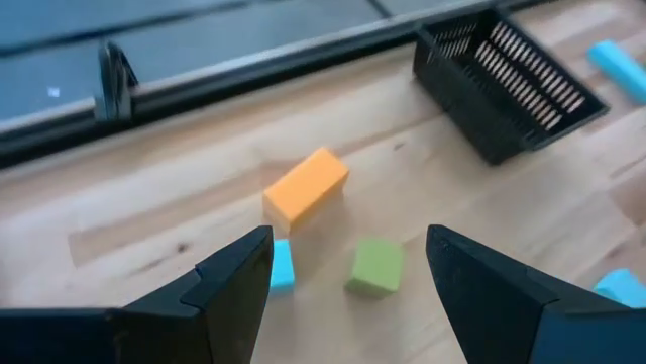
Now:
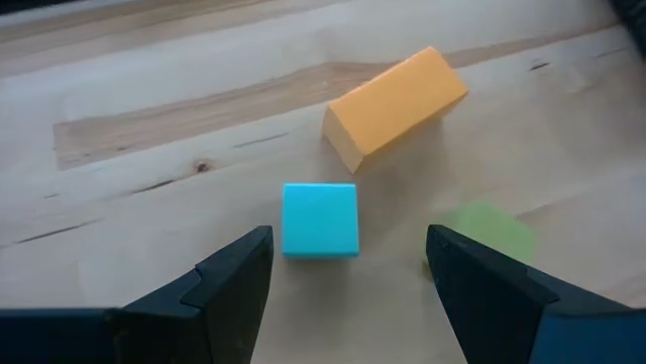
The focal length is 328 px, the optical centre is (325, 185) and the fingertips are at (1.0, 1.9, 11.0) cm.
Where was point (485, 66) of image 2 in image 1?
[362, 152]
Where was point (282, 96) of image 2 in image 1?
[231, 191]
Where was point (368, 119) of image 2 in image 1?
[290, 197]
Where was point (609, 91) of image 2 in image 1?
[445, 157]
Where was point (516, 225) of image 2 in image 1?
[401, 251]
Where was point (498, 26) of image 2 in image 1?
[365, 126]
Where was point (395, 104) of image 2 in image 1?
[305, 186]
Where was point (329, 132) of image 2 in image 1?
[267, 211]
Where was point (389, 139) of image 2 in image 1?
[304, 207]
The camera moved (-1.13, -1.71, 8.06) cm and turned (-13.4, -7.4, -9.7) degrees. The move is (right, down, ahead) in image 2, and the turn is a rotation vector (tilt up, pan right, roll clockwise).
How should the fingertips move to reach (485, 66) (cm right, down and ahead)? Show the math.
Same point in image 1: (362, 152)
Lens distortion: small
With the camera's turn undone = (362, 152) rotated by (13.4, 7.4, 9.7) degrees = (421, 81)
Parallax in x = 421 − 485 = -64 px
Pixels from centre = 421 − 325 = 96 px
Depth = (focal length × move right − pixels from centre × move ahead) / parallax = (328 × (-1.13) − 96 × 8.06) / (-64) = (-370.64 − 773.76) / (-64) = -1144.4 / (-64) = 17.9 cm
Right of the camera = (x − centre x) × depth / focal length = (485 − 325) × 17.9 / 328 = 8.7 cm
Down from the camera = (y − centre y) × depth / focal length = (66 − 185) × 17.9 / 328 = -6.5 cm
Offset = (right, down, depth) − fingertips = (8.7, -6.5, 17.9) − (1.0, 1.9, 11.0) = (7.7, -8.4, 6.9) cm
Would the fingertips close on that exact spot? no
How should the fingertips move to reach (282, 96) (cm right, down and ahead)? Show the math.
Same point in image 1: (231, 191)
Lens distortion: small
With the camera's turn undone = (231, 191) rotated by (13.4, 7.4, 9.7) degrees = (280, 102)
Parallax in y = 102 − 96 = 6 px, too small to triangulate
Estimated depth ≈ 17.2 cm
Right of the camera = (x − centre x) × depth / focal length = (282 − 325) × 17.2 / 328 = -2.3 cm
Down from the camera = (y − centre y) × depth / focal length = (96 − 185) × 17.2 / 328 = -4.7 cm
Offset = (right, down, depth) − fingertips = (-2.3, -4.7, 17.2) − (1.0, 1.9, 11.0) = (-3.3, -6.6, 6.2) cm
Would the fingertips close on that exact spot? no
